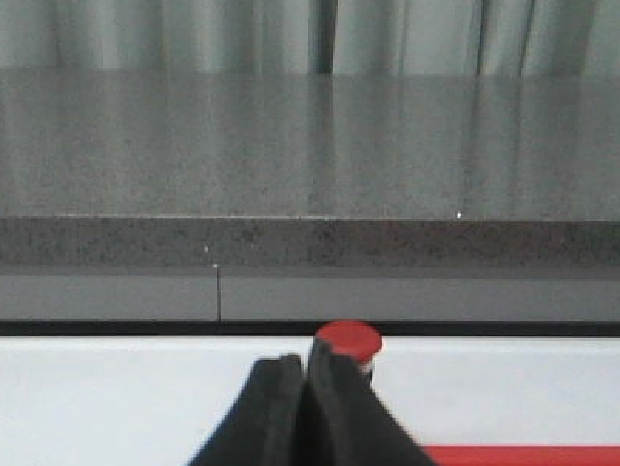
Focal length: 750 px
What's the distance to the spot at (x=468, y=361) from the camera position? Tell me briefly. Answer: The spot at (x=468, y=361) sits 55.4 cm from the camera.
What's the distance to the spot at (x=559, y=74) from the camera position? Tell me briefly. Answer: The spot at (x=559, y=74) sits 112.6 cm from the camera.
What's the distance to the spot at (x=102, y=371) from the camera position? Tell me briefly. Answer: The spot at (x=102, y=371) sits 53.4 cm from the camera.
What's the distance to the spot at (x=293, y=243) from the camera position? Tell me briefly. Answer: The spot at (x=293, y=243) sits 55.2 cm from the camera.
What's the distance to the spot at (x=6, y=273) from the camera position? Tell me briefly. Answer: The spot at (x=6, y=273) sits 56.4 cm from the camera.
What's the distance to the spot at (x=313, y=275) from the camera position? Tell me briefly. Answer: The spot at (x=313, y=275) sits 57.1 cm from the camera.
